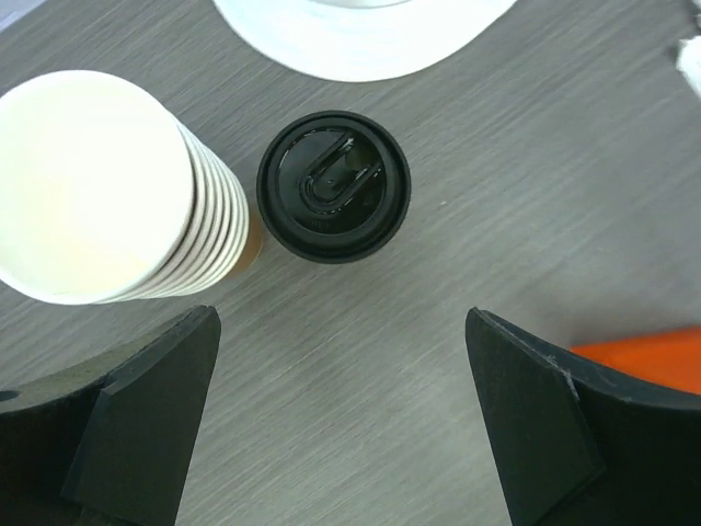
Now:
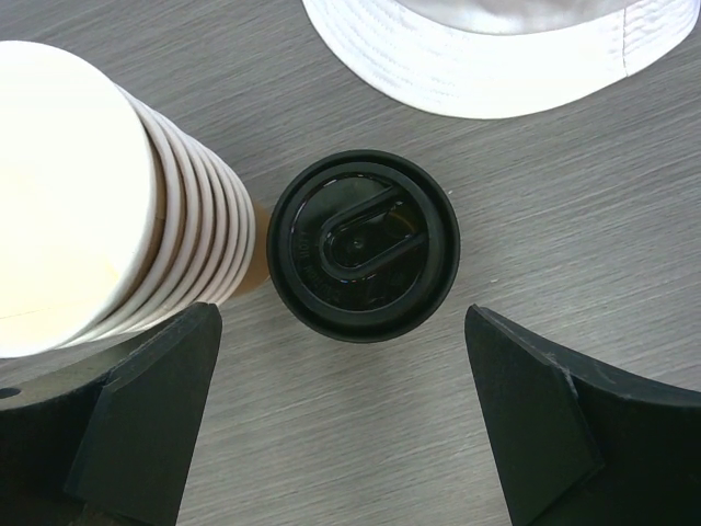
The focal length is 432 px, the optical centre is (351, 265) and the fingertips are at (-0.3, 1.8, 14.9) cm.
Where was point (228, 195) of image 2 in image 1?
[230, 187]
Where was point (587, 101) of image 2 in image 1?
[475, 42]
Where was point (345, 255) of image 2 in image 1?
[322, 192]
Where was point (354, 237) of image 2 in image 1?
[327, 177]
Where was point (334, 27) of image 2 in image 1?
[257, 32]
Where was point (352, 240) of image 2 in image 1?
[327, 180]
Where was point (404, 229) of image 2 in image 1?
[364, 162]
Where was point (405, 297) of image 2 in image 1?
[377, 213]
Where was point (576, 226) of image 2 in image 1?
[494, 142]
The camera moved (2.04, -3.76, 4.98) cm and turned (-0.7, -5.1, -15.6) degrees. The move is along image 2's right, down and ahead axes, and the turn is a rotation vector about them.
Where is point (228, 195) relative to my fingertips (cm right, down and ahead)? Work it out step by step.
In image 1: (230, 187)
Lens distortion: small
Corrected for the turn = (230, 187) rotated by (0.7, 5.1, 15.6) degrees = (295, 159)
Disparity in x = 295 - 228 = 67 px
Pixels from centre = 295 - 351 = -56 px
Depth = (focal length * move right - pixels from centre * move ahead) / disparity = (432 * 2.04 - (-56) * 4.98) / 67 = (881.28 - (-278.88)) / 67 = 1160.16 / 67 = 17.3 cm
Right of the camera = (x - centre x) * depth / focal length = (228 - 351) * 17.3 / 432 = -4.9 cm
Down from the camera = (y - centre y) * depth / focal length = (195 - 265) * 17.3 / 432 = -2.8 cm
From the fingertips = (right, down, depth) - fingertips = (-4.9, -2.8, 17.3) - (-0.3, 1.8, 14.9) = (-4.6, -4.6, 2.4) cm
If I closed now, would that point be between the fingertips? no
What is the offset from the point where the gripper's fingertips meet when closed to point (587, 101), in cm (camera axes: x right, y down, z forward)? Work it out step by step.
In image 1: (475, 42)
Lens distortion: small
Corrected for the turn = (475, 42) rotated by (0.7, 5.1, 15.6) degrees = (578, 76)
Disparity in y = 76 - 101 = -25 px
Pixels from centre = 76 - 265 = -189 px
Depth = (focal length * move down - pixels from centre * move ahead) / disparity = (432 * (-3.76) - (-189) * 4.98) / (-25) = (-1624.32 - (-941.22)) / (-25) = -683.1 / (-25) = 27.3 cm
Right of the camera: about 15.2 cm
Down from the camera: about -10.5 cm
From the fingertips = (right, down, depth) - fingertips = (15.2, -10.5, 27.3) - (-0.3, 1.8, 14.9) = (15.5, -12.3, 12.4) cm
If I closed now, would that point be between the fingertips? no
